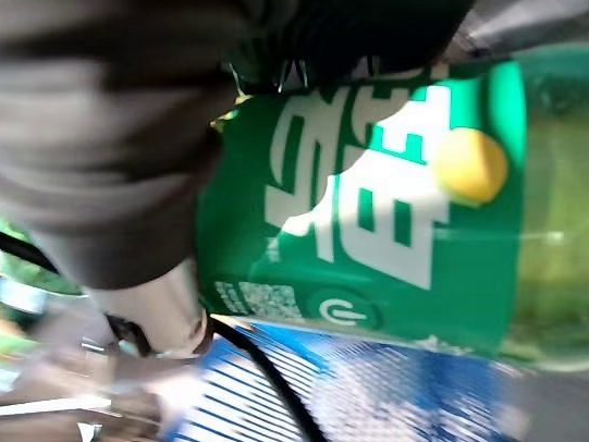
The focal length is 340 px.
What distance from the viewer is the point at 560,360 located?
3.45 inches

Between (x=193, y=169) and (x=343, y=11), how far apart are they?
6.3 cm

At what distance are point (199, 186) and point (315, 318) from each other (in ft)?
0.187

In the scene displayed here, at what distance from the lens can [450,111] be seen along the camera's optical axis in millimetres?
86

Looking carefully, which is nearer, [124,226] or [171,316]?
[124,226]

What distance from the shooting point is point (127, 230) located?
68 mm

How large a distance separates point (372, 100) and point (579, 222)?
0.171ft

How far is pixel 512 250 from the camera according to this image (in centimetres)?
7.8

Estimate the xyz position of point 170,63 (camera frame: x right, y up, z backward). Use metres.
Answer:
(-0.019, 0.024, -0.053)

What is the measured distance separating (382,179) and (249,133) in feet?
0.129

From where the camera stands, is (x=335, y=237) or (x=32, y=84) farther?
(x=335, y=237)

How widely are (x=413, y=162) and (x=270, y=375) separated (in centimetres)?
7.6

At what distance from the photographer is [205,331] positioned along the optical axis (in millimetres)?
111

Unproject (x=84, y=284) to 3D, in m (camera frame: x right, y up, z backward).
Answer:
(-0.051, -0.016, -0.080)

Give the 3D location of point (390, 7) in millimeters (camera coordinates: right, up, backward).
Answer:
(24, 55, -95)

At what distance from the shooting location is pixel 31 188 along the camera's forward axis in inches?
2.33

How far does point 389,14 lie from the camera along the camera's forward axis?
0.098 metres

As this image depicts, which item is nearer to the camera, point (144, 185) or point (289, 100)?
point (144, 185)

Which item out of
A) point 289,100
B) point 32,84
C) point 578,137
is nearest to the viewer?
point 32,84

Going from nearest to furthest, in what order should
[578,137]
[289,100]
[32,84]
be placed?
[32,84]
[578,137]
[289,100]

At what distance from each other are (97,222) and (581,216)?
0.092 m

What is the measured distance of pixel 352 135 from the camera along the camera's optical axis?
0.301 ft

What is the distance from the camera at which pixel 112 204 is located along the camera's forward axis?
62 millimetres
